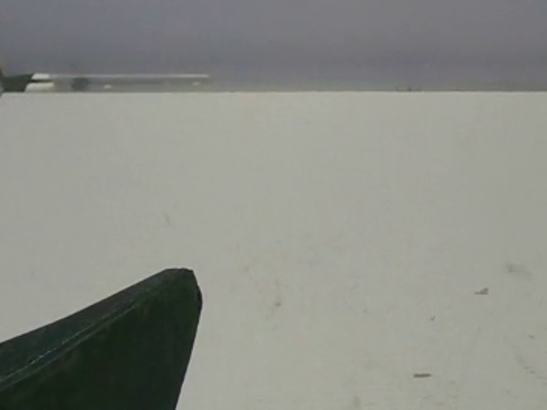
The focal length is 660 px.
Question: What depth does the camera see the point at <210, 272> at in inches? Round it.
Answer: I'd estimate 21 inches.

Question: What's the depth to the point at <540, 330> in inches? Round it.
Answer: About 18 inches.

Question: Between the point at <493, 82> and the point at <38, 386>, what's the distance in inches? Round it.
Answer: I get 29 inches.

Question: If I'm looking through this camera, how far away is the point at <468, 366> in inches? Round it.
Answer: Estimated at 18 inches.

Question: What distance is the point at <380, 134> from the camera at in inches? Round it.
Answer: It's roughly 26 inches from the lens.

